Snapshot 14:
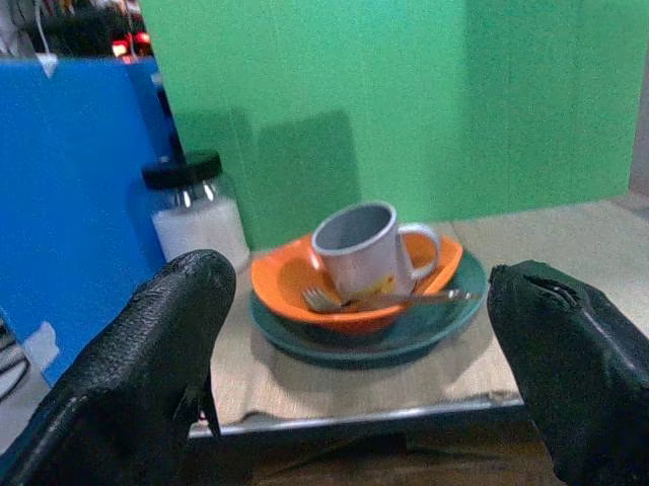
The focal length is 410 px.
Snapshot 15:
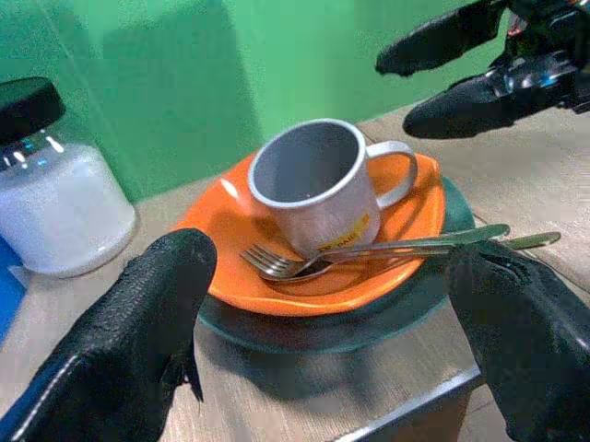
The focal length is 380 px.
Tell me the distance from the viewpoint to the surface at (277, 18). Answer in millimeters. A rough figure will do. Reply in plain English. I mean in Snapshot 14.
The depth is 502 mm.
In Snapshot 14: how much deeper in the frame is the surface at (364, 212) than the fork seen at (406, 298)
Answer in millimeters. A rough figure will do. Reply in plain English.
Depth difference is 80 mm.
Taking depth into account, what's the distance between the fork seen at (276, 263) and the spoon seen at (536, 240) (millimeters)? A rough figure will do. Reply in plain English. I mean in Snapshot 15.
The distance is about 168 mm.
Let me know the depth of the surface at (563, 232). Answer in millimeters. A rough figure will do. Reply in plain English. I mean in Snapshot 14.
I'd say 523 mm.
